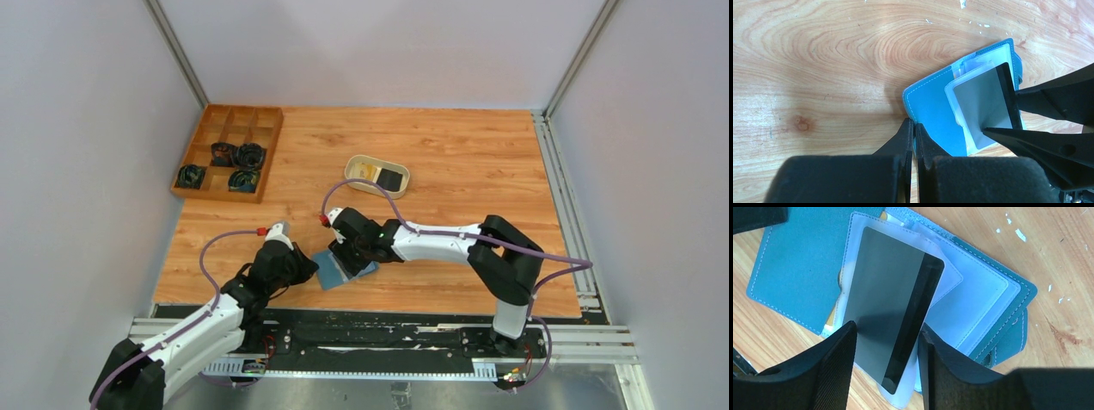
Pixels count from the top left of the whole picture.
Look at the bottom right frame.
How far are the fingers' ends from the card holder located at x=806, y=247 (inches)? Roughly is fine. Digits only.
3
